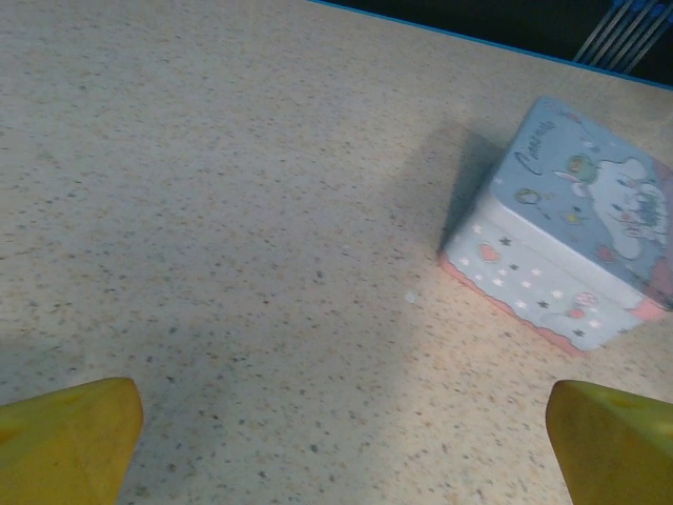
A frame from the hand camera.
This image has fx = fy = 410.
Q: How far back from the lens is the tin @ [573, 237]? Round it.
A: ~10 inches
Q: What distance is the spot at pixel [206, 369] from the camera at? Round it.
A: ~8 inches
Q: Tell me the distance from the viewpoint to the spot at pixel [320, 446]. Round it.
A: ~8 inches
